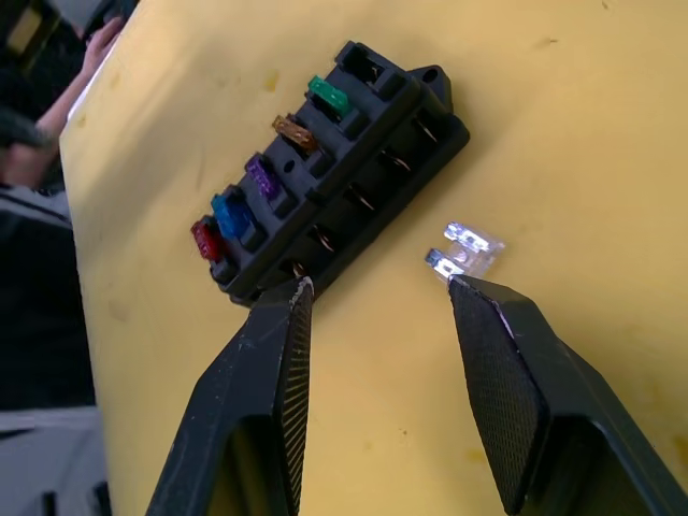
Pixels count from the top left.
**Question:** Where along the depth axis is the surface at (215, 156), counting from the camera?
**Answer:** 22.8 centimeters

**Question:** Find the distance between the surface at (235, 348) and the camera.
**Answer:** 6.9 centimeters

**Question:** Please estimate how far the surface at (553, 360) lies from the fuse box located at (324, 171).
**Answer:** 8.9 centimeters

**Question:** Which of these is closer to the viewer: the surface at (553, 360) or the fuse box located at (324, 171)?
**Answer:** the surface at (553, 360)

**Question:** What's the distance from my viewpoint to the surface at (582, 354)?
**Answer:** 9.6 centimeters

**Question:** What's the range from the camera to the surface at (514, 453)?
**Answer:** 6.6 centimeters

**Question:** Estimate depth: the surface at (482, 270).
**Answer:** 11.7 centimeters

